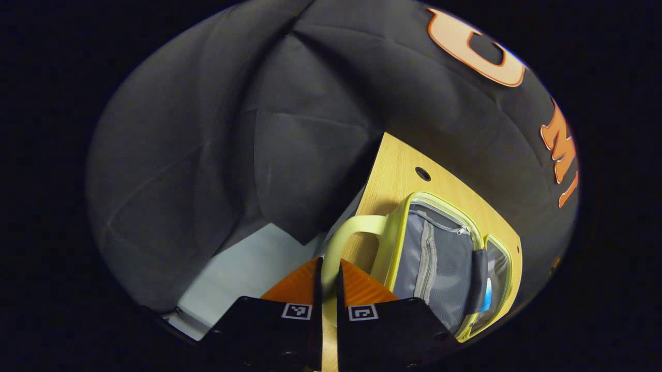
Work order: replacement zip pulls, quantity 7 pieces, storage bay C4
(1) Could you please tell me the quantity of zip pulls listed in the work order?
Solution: 7 pieces
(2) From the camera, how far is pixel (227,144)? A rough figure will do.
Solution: 391 mm
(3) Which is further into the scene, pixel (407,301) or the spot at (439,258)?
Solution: the spot at (439,258)
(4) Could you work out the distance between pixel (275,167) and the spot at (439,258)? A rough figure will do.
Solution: 576 mm
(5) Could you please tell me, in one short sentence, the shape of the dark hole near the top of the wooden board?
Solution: The hole is round.
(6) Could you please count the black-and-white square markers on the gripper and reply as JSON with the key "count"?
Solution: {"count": 2}
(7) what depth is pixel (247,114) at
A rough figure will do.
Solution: 394 mm
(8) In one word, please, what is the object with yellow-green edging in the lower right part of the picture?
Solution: Bag
